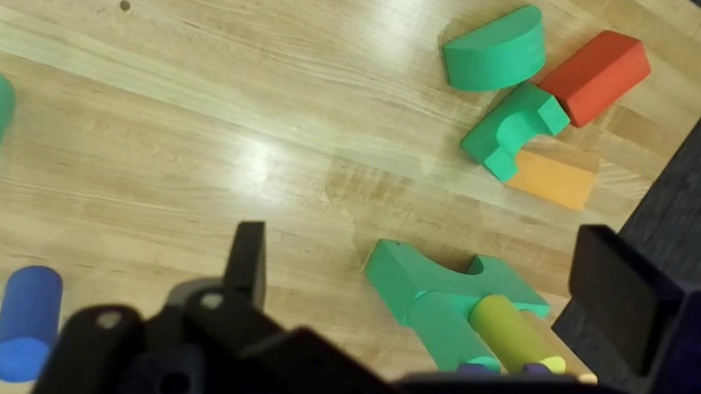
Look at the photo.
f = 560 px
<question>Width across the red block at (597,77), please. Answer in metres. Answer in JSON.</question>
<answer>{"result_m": 0.052}</answer>
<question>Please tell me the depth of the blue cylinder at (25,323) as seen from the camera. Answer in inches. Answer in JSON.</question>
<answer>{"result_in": 14.3}</answer>
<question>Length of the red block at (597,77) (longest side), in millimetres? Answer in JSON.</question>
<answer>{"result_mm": 78}</answer>
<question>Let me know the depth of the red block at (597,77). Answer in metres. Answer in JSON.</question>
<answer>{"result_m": 0.450}</answer>
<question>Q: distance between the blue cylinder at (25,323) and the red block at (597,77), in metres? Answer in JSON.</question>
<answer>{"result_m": 0.455}</answer>
